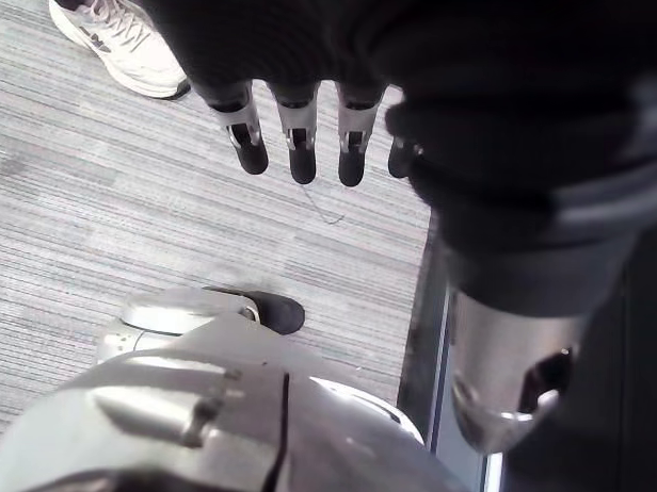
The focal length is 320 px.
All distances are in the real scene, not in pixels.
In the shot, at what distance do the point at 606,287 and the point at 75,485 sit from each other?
5.49 inches

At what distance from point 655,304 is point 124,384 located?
70.4 centimetres

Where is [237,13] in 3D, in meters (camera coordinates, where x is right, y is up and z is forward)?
(-0.019, 0.049, 0.070)

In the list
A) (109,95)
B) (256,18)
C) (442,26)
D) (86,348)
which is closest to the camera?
(442,26)

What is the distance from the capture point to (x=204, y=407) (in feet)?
0.35

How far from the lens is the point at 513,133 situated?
5.2cm

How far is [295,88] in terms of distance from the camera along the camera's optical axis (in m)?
0.11

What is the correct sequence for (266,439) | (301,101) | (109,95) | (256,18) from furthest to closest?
(109,95)
(301,101)
(266,439)
(256,18)

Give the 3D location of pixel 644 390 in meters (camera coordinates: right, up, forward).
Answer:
(0.486, -0.222, 0.469)

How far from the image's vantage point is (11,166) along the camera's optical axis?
0.52 meters

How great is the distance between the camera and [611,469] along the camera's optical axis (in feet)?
1.52

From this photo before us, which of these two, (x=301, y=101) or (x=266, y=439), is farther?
(x=301, y=101)

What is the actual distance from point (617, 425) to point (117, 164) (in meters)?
0.91

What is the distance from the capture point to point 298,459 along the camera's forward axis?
9.4cm

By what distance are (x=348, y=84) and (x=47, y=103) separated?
0.68 metres

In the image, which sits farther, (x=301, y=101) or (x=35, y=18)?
(x=35, y=18)

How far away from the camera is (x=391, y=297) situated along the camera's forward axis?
600 mm

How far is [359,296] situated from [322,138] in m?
0.32

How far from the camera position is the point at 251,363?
146mm

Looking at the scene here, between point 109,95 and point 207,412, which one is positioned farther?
point 109,95

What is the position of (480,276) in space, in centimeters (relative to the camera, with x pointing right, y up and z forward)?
(3.2, -0.6, 6.7)

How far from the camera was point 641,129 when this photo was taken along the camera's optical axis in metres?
0.05

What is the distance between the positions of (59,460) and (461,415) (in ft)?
0.39
